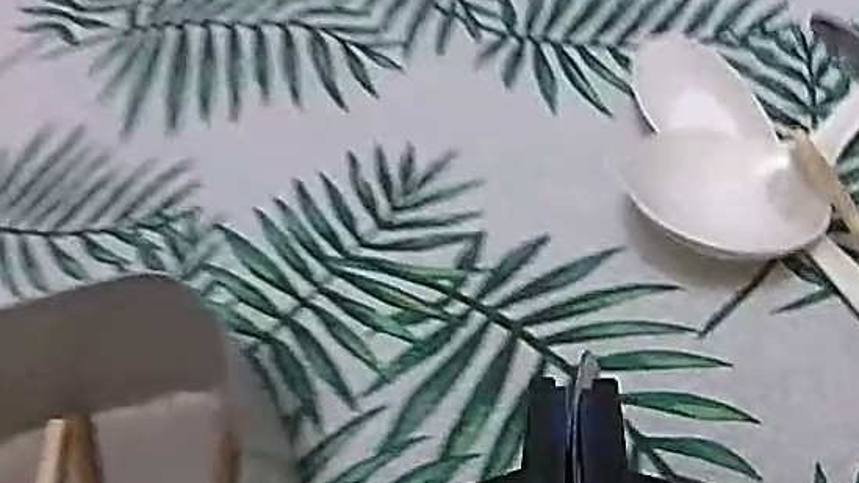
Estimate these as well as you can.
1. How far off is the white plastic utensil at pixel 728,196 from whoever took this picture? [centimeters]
approximately 27.1 cm
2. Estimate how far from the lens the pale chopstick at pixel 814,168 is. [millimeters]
approximately 268 mm
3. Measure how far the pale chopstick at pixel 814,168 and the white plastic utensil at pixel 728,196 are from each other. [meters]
approximately 0.026 m
